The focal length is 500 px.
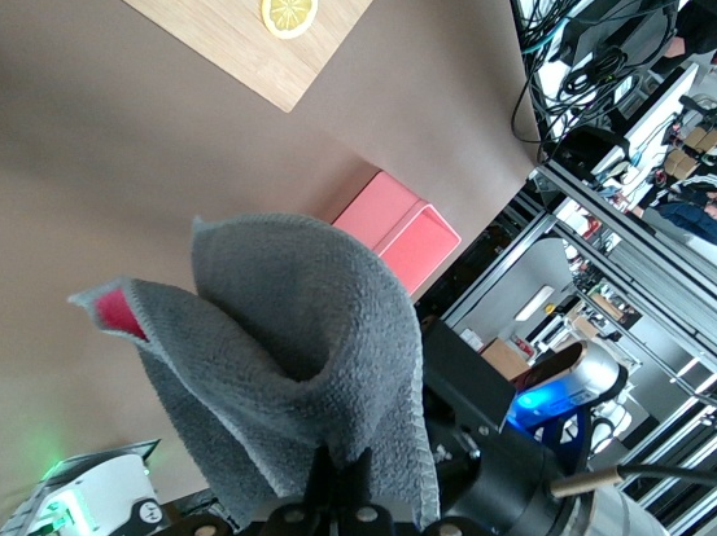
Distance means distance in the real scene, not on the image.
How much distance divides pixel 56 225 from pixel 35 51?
0.17 m

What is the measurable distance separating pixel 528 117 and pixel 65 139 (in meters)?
0.95

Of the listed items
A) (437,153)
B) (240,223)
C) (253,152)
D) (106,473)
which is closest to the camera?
(240,223)

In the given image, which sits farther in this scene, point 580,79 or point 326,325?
point 580,79

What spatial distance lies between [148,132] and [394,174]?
1.530 ft

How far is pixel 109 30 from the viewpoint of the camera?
40.6 centimetres

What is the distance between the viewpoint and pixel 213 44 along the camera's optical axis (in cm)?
47.3

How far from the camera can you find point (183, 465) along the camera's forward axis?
1.10 m

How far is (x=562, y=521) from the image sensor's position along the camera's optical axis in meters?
0.27

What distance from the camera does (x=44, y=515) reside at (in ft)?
2.44

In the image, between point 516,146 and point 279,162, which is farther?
point 516,146

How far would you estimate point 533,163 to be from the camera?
53.34 inches

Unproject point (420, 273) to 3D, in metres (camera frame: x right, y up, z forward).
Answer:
(0.125, -0.012, 1.002)

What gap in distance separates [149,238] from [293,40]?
0.890 feet

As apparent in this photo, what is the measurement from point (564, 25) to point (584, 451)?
0.87 metres

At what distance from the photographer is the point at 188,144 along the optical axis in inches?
20.94

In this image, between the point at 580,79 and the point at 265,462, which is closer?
the point at 265,462

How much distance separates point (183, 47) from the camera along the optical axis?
456 mm

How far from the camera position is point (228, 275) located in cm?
17.6

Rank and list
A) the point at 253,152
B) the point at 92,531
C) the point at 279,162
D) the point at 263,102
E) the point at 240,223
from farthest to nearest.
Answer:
the point at 92,531
the point at 279,162
the point at 253,152
the point at 263,102
the point at 240,223

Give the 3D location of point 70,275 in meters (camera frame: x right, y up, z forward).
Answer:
(-0.306, -0.008, 0.540)

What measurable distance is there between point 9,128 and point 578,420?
469mm

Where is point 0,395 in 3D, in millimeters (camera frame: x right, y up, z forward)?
(-418, -150, 590)
